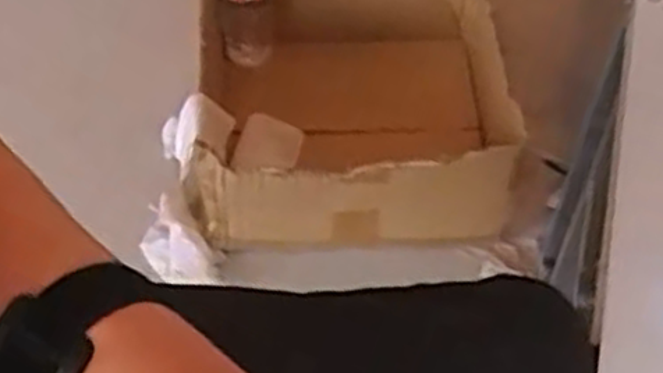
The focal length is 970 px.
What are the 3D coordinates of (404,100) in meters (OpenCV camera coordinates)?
(0.095, -0.109, 1.271)

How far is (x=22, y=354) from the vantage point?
314 mm

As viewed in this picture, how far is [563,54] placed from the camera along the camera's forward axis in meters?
1.29

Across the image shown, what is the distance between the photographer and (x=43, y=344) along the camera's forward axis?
1.021ft

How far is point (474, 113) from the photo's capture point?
1230mm

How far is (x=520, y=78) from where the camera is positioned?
133.2 centimetres

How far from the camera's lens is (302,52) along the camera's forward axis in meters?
1.36

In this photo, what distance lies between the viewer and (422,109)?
125.3 centimetres

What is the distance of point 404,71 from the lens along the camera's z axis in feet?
4.28

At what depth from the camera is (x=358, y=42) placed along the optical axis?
136.7 cm

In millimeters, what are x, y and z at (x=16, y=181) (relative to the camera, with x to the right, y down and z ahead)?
(-110, -1, 343)

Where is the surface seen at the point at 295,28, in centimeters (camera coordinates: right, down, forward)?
(-4.8, -21.4, 136.1)
